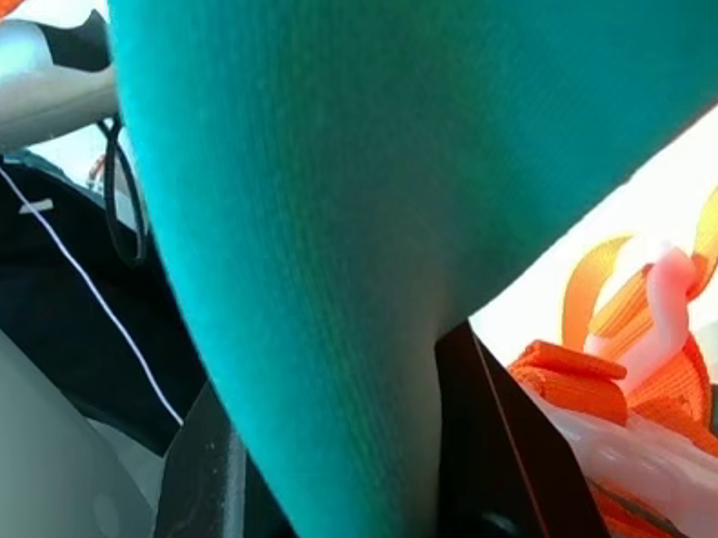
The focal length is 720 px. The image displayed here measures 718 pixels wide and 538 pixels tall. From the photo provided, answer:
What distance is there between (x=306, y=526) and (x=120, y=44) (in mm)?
41

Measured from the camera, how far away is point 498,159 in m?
0.065

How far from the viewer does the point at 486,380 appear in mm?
72

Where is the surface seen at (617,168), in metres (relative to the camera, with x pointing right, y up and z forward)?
(0.024, 0.010, 0.070)

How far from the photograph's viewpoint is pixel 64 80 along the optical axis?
0.343m

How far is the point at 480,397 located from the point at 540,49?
33 mm

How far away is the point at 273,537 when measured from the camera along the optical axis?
0.197ft

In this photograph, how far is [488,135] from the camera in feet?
0.209

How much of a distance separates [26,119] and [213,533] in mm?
335

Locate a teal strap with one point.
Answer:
(348, 157)

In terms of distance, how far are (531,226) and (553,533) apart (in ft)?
0.091

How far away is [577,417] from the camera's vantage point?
4.94 inches

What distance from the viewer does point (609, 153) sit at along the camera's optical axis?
2.71 inches

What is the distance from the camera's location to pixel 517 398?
0.072m

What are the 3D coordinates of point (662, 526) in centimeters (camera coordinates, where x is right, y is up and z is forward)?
(4.4, -3.7, 11.0)
